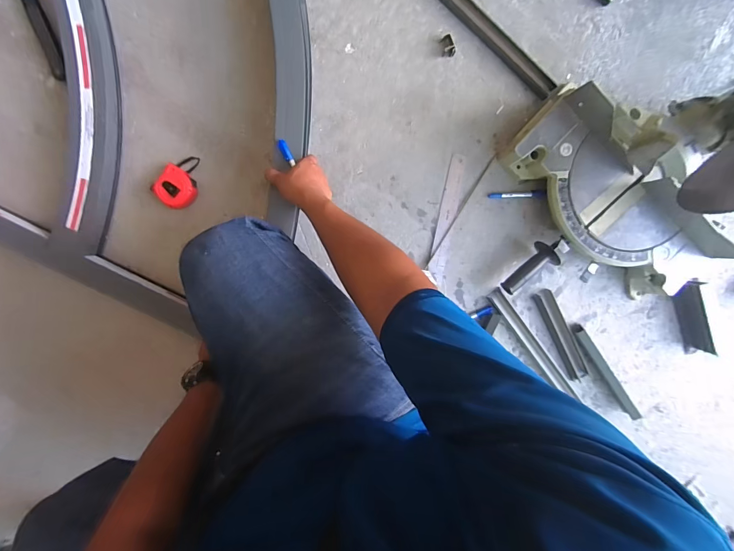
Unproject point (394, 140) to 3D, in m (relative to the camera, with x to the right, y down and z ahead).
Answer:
(0.058, -0.288, 0.751)

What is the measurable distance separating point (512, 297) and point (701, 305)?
1.370 feet

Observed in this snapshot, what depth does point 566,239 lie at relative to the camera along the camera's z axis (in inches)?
28.72

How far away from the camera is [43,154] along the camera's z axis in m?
0.723

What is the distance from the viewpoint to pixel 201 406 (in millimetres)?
508

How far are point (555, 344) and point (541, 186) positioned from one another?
0.357m

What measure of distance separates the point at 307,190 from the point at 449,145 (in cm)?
37.8

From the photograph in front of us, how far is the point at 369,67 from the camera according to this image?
0.735 metres

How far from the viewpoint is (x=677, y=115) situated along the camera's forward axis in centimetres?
71.1

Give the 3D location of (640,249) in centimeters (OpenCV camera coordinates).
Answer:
(56.7, -5.4, 72.8)

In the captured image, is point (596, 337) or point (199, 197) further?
point (596, 337)

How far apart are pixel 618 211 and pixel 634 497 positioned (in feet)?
2.309

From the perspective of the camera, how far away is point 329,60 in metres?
0.730

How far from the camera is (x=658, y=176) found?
0.707 m

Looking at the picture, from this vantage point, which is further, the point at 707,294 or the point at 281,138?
the point at 707,294

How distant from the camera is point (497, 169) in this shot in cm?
75.8

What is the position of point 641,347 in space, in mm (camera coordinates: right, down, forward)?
(650, 170, 832)

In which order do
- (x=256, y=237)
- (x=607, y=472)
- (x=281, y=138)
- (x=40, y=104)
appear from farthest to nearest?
(x=40, y=104) → (x=281, y=138) → (x=256, y=237) → (x=607, y=472)

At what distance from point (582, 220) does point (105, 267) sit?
97.3 cm

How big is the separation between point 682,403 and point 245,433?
3.301 feet

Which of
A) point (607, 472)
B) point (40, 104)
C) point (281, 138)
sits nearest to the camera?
point (607, 472)

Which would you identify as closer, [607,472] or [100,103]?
[607,472]

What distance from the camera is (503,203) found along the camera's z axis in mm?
771
